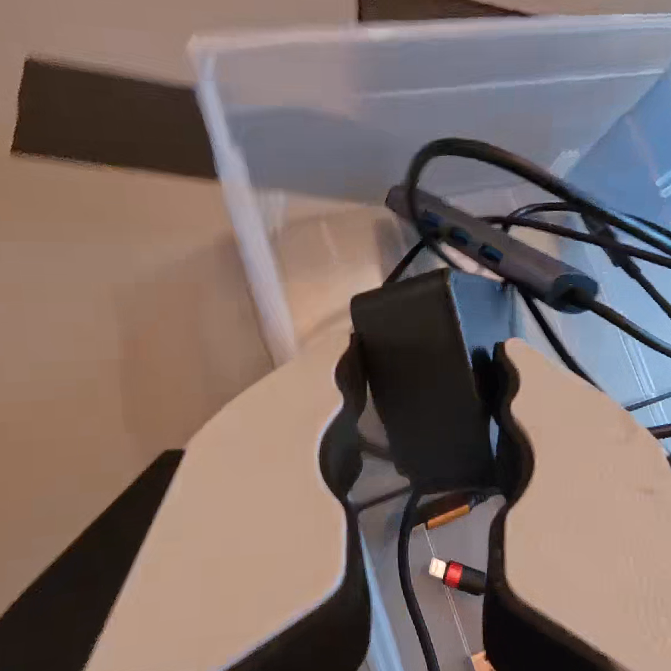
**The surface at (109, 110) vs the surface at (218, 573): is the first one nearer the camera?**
No.

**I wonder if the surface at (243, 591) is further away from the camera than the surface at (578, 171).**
No.

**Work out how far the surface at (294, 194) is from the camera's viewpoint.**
About 28.7 centimetres.

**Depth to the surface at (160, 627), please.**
About 6.9 centimetres.

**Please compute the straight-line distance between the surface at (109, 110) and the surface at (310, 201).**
About 9.3 centimetres.

